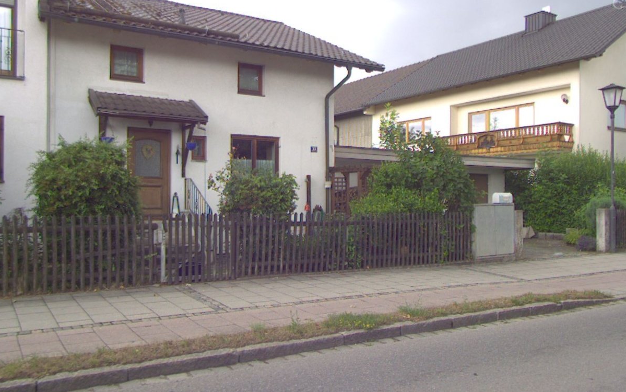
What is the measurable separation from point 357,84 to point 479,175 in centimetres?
1863

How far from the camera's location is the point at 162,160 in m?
12.0

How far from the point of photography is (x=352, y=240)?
31.6 ft

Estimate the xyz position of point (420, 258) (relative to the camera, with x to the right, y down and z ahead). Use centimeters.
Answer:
(210, 120, 1048)

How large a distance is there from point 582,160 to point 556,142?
3.04m

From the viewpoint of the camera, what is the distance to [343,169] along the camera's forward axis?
48.4 feet

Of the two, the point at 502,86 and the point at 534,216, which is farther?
the point at 502,86

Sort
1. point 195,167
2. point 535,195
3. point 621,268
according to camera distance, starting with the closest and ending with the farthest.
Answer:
1. point 621,268
2. point 195,167
3. point 535,195

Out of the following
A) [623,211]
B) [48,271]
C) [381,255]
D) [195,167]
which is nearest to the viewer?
[48,271]

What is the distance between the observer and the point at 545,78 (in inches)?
902

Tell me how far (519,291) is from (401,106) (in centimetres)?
2317

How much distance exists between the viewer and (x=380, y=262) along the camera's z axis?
32.6 ft

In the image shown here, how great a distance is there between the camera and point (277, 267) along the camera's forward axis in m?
8.60

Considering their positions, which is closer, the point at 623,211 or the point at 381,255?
the point at 381,255

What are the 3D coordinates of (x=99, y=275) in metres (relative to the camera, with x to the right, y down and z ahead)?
(-3.05, 1.09, 7.10)

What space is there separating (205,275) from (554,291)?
514cm

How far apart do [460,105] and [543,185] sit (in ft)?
29.1

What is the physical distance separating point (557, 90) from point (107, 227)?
21334mm

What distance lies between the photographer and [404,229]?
10.3 meters

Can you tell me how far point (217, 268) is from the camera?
967 cm

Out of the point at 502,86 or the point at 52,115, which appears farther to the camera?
the point at 502,86

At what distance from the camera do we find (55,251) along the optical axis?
691 centimetres

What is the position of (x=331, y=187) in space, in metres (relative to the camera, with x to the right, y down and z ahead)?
(0.55, -0.25, 16.29)
